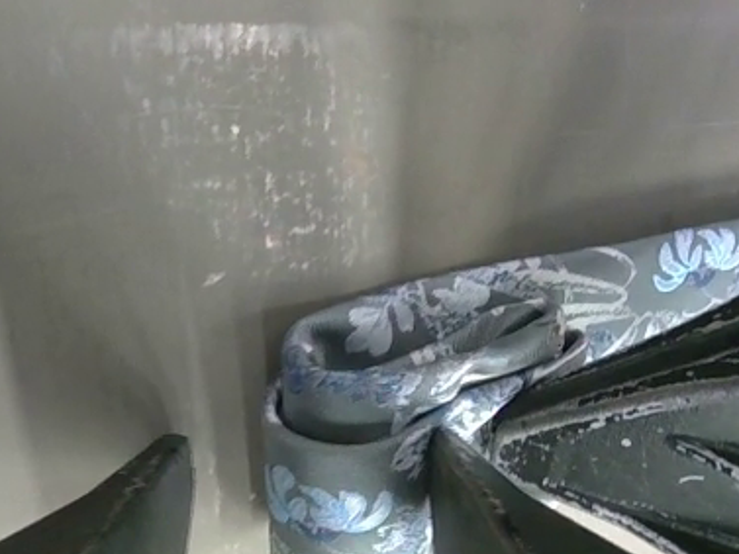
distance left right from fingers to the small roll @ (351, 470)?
0.8 cm to the right
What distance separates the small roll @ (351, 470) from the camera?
13.9 cm
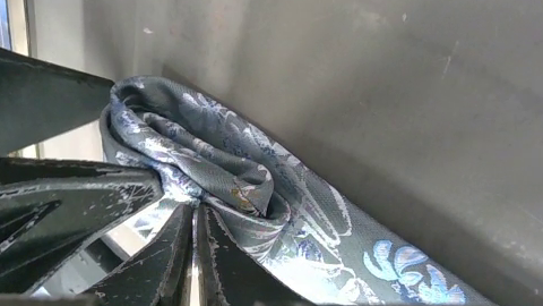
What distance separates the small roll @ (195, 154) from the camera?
14.2 cm
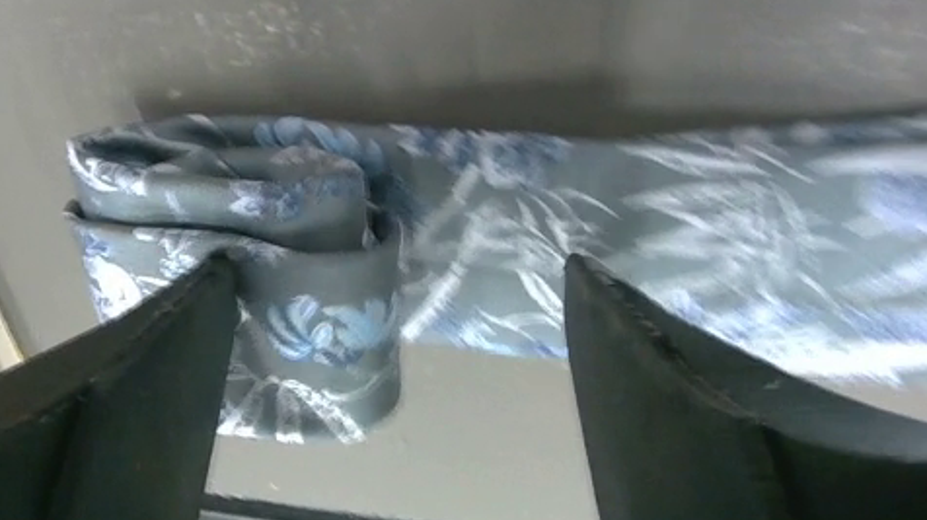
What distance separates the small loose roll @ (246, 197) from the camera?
13.6 cm
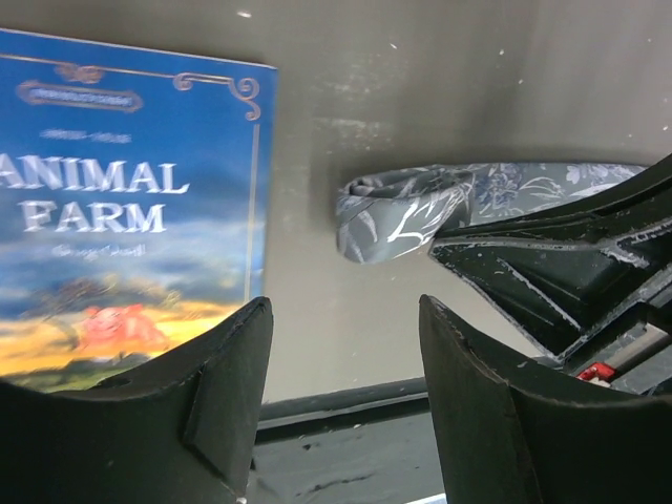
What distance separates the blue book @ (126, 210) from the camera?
17.9 cm
